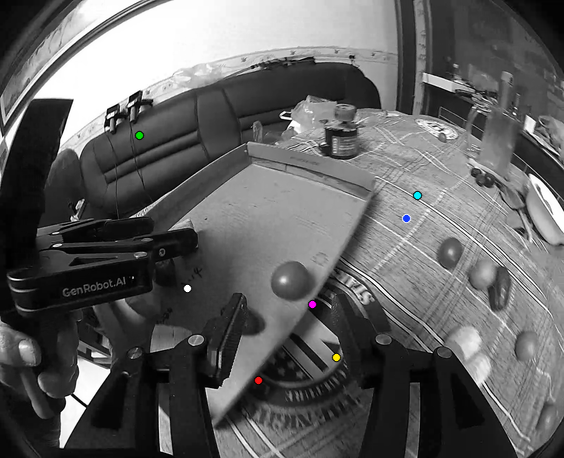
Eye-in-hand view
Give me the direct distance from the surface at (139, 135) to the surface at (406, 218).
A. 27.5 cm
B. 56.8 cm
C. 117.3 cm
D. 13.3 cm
C
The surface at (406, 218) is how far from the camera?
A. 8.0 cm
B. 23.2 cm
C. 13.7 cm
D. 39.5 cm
B
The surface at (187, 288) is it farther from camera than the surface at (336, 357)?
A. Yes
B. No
A
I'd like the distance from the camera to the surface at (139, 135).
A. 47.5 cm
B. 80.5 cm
B
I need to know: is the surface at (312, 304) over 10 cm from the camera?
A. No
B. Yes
B
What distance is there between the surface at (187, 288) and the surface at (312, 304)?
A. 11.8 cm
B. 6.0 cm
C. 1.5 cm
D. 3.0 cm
A
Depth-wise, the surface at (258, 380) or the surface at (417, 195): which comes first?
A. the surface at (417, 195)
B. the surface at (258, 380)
B
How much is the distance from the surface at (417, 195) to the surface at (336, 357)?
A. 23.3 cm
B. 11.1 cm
A
